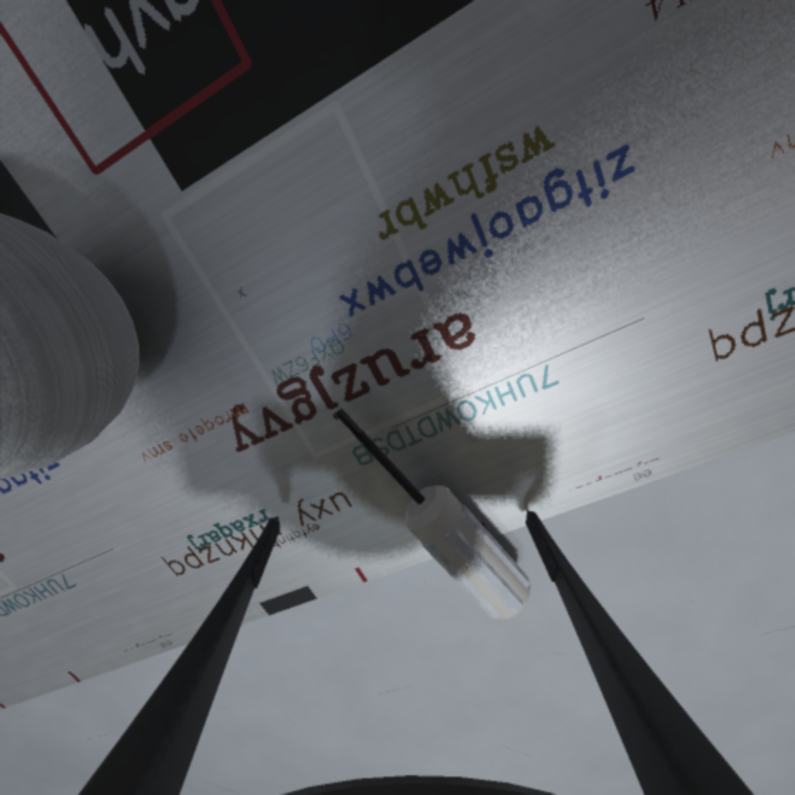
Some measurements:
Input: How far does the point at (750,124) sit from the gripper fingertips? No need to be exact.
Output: 6 in
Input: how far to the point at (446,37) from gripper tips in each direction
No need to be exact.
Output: 0 in to the right, 5 in up, 1 in forward
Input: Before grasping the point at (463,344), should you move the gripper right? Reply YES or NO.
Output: YES
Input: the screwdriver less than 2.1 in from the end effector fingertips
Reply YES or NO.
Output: YES
